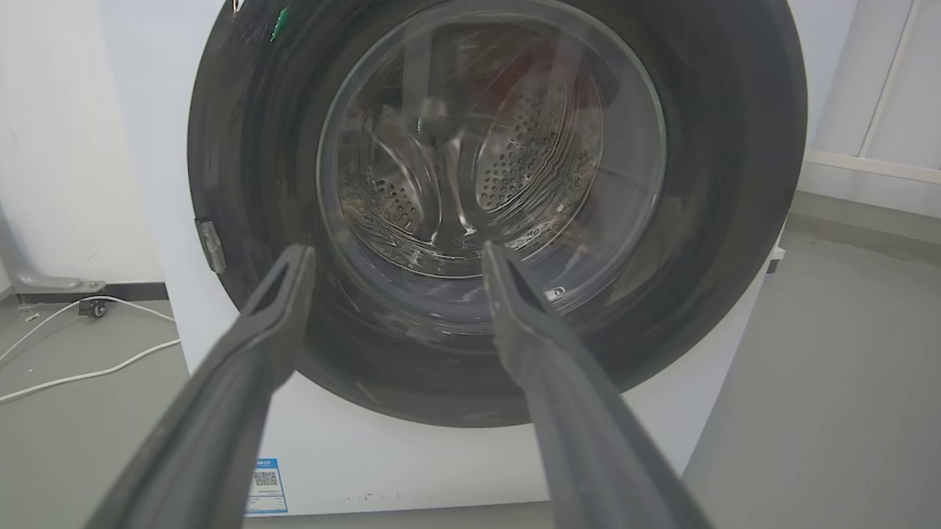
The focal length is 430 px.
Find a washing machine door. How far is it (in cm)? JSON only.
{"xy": [260, 144], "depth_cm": 33.9}
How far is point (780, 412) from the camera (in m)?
0.745
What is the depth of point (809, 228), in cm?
141.3
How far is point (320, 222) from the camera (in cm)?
39.9
